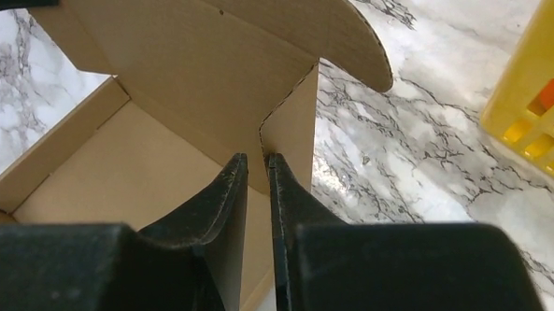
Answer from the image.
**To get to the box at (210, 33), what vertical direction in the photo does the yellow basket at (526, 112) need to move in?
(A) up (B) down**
(A) up

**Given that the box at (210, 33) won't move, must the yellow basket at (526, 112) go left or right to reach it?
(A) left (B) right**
(A) left

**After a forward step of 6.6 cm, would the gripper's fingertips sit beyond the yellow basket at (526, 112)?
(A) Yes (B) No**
(A) Yes

